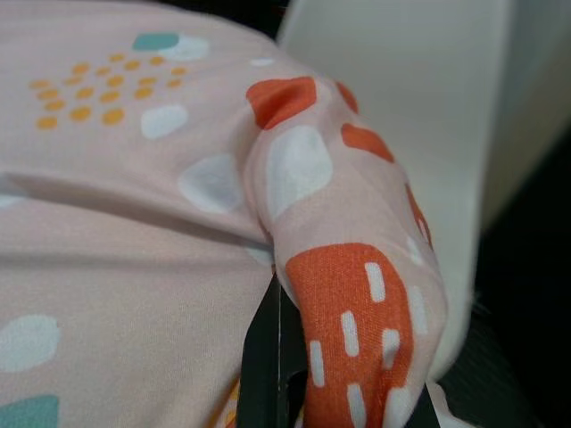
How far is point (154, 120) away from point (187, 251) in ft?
0.15

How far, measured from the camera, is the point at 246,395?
0.06 metres

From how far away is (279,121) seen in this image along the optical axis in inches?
4.35

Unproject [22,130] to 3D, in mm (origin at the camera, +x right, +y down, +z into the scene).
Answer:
(-84, -26, 115)

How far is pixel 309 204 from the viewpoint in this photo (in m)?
0.09

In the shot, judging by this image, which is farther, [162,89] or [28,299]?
[162,89]

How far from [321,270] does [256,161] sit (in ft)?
0.16

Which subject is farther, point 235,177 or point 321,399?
point 235,177

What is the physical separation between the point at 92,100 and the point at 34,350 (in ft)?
0.27

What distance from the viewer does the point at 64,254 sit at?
0.10 meters

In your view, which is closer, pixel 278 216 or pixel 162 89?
pixel 278 216

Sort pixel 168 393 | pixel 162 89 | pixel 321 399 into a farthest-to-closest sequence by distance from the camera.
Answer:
pixel 162 89 > pixel 168 393 > pixel 321 399

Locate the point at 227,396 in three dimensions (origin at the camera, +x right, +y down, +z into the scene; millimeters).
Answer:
(-14, 45, 87)

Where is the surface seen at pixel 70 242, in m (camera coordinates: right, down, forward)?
(-0.059, 0.009, 0.099)

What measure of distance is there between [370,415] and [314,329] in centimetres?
1.6

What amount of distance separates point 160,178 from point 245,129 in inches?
1.19

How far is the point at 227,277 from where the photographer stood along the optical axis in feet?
0.33

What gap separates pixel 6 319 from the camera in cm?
8.8

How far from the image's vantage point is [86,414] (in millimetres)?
80

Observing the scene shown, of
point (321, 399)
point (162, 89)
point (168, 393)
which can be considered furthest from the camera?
point (162, 89)

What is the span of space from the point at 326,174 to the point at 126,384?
69 millimetres

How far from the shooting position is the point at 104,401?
8.1cm

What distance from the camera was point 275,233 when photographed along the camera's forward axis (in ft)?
0.28
